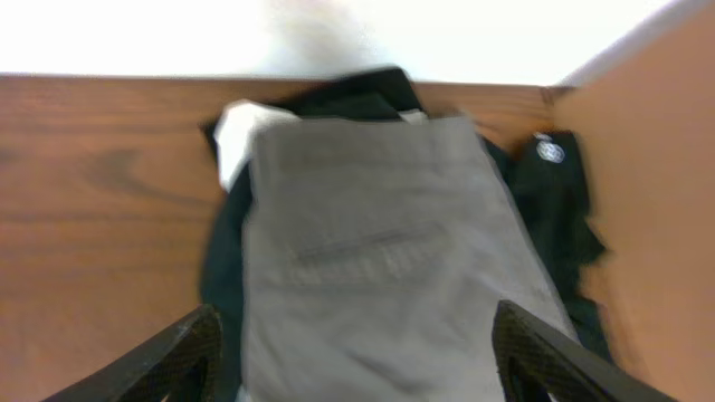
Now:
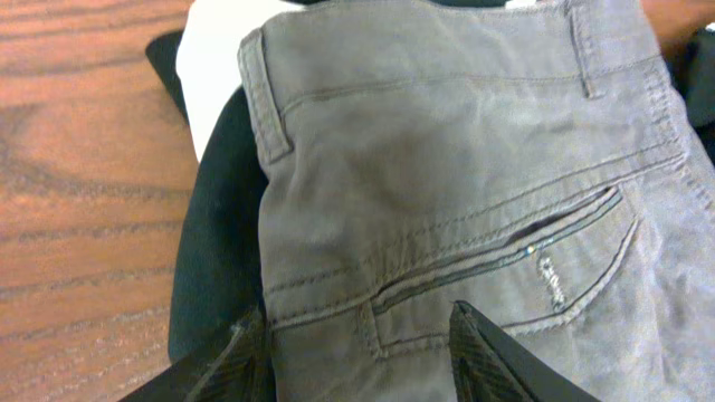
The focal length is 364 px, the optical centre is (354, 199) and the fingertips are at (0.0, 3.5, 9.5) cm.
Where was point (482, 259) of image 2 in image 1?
[355, 250]
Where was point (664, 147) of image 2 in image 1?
[479, 207]
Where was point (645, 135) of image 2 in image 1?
[468, 198]
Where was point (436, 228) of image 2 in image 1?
[332, 234]
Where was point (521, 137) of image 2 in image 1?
[392, 193]
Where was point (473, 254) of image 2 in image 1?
[350, 247]
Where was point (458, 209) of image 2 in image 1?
[346, 226]
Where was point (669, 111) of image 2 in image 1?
[485, 186]
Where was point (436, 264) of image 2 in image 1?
[330, 250]
